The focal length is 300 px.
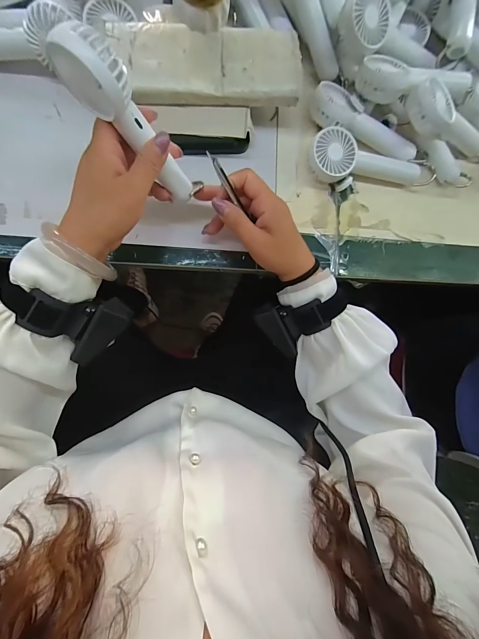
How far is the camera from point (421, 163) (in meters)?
0.38

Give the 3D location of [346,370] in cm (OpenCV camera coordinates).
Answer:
(11.2, 5.4, 31.5)

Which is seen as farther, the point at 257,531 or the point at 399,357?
the point at 399,357

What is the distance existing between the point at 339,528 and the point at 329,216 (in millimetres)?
330

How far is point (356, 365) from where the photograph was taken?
1.028ft

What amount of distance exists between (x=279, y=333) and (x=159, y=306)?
776 mm

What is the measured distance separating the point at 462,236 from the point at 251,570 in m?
0.45

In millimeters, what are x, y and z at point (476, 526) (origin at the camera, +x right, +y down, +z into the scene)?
(915, 796, 1158)

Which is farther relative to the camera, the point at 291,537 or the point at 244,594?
the point at 291,537

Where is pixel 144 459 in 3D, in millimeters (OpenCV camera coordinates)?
(-79, 116, 248)

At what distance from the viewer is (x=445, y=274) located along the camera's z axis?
0.40 meters

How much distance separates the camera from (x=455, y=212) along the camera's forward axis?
0.40 meters

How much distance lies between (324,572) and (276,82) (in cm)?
43.6

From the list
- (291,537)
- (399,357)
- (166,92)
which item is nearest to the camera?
(291,537)

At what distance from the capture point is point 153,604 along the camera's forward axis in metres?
0.16

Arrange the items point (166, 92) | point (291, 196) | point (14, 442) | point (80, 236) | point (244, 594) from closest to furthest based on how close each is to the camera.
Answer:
point (244, 594)
point (80, 236)
point (14, 442)
point (166, 92)
point (291, 196)

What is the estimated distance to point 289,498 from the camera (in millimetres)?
232

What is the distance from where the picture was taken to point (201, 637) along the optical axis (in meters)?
0.15

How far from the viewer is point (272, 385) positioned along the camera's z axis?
1.445 ft

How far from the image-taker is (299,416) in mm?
425

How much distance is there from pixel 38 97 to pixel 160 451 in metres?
0.41

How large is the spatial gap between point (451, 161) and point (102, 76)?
405mm

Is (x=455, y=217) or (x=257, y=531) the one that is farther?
(x=455, y=217)
